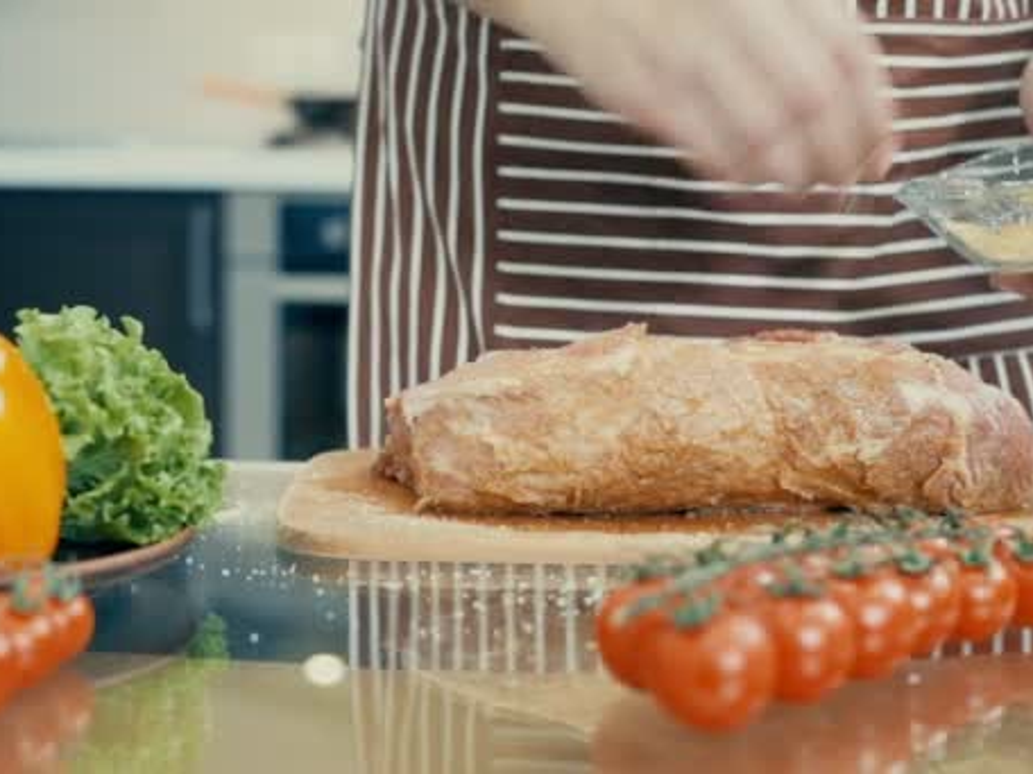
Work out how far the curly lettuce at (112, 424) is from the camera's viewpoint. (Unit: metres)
Maybe 1.326 metres.

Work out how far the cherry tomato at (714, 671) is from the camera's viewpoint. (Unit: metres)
Maybe 1.075 metres.

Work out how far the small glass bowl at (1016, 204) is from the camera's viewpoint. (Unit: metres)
Maybe 1.542 metres.

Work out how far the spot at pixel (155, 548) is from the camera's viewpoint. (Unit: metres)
Maybe 1.317 metres.

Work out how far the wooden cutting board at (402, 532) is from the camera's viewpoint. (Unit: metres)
Maybe 1.416 metres.

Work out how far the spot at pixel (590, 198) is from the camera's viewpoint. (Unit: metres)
Maybe 1.800 metres.

